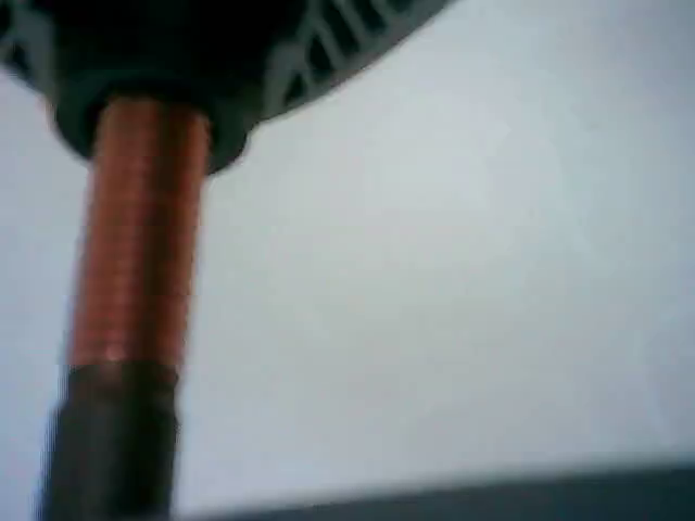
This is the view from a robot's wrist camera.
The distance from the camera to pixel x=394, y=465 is 223 mm.
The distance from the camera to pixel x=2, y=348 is 233 mm.
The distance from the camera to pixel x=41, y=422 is 216 mm.
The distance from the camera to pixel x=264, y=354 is 249 mm.
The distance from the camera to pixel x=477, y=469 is 225 mm.
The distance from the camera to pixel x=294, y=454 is 222 mm.
